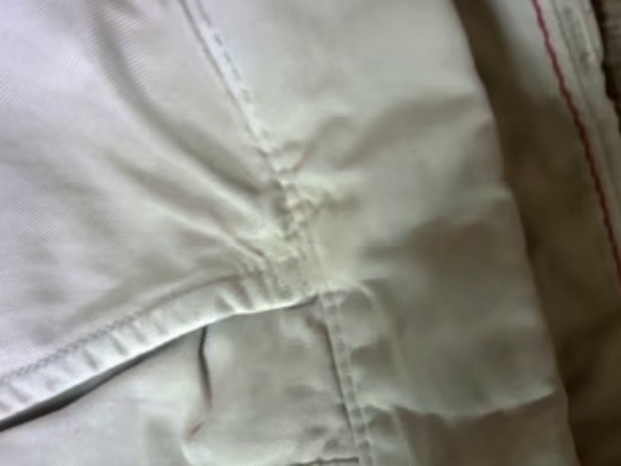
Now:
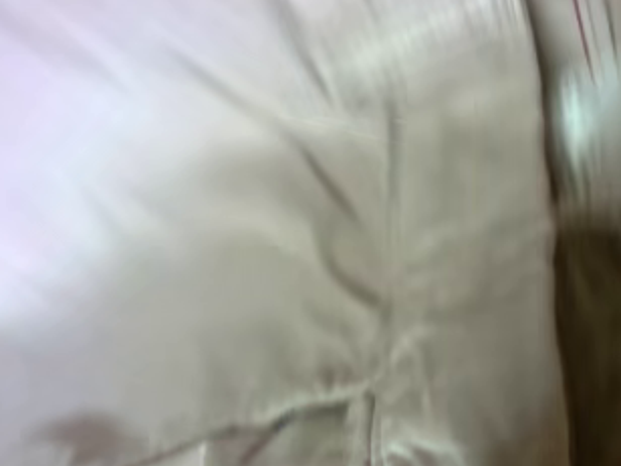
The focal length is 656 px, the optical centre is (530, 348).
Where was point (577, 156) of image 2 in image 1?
out of view
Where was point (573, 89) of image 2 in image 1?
out of view
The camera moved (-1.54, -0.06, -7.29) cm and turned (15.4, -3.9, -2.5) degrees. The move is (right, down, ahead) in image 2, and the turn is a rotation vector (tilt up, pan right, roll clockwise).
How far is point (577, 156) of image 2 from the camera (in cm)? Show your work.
Match in image 1: out of view, so can't triangulate
Depth by eye ≈ 18.3 cm
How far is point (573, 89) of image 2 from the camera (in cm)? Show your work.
Match in image 1: out of view, so can't triangulate
Depth by eye ≈ 17.6 cm
